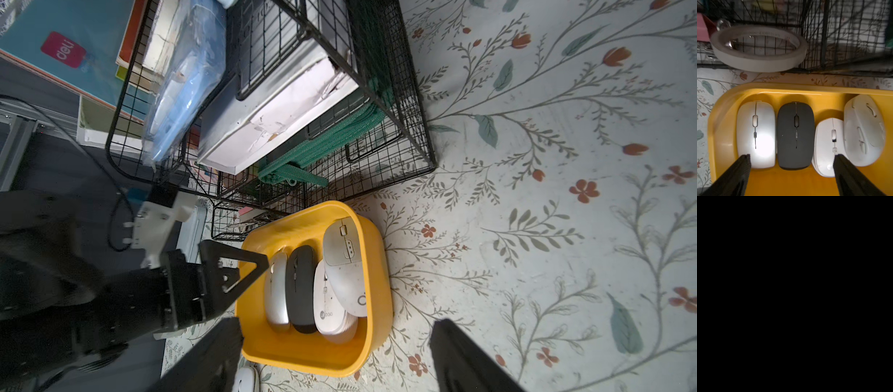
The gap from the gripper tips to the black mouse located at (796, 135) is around 6.4cm.
